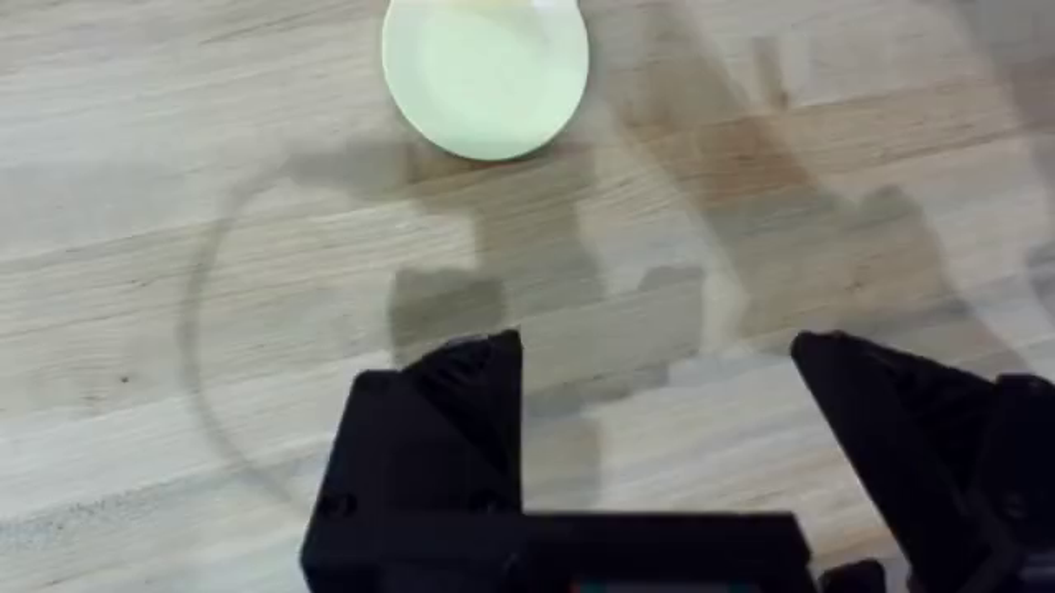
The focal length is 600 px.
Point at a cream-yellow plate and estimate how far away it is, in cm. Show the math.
Position in the image: (483, 74)
Edge pixels: (384, 80), (586, 80)
Size in pixels = 586 - 384 = 202 px
Actual size: about 11.2 cm
Depth = focal length * actual size / size in pixels = 600 * 11.2 / 202 = 33.3 cm
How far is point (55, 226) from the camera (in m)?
0.319
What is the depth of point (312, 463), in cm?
35.8
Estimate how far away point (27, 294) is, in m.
0.321
